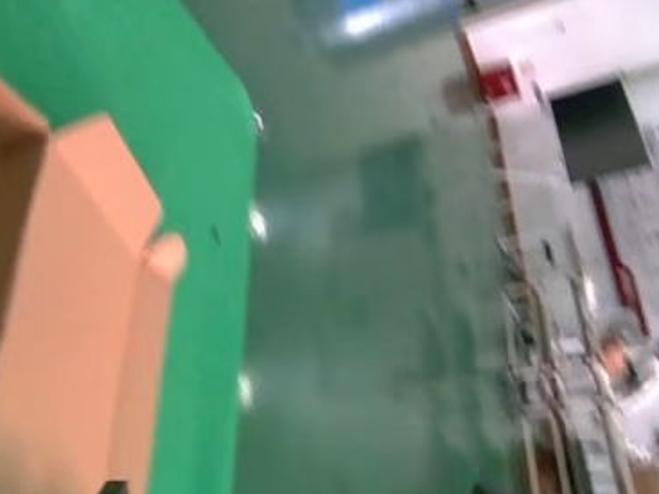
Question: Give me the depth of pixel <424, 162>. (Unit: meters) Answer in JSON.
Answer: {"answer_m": 4.77}

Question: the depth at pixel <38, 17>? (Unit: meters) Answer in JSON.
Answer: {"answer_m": 0.57}

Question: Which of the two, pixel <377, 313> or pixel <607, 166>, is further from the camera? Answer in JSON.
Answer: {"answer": "pixel <607, 166>"}

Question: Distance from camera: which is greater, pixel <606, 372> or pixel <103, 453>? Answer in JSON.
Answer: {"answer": "pixel <606, 372>"}

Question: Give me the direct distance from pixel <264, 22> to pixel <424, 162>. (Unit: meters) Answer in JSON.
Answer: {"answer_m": 1.96}

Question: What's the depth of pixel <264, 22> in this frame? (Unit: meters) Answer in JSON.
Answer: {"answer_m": 3.09}

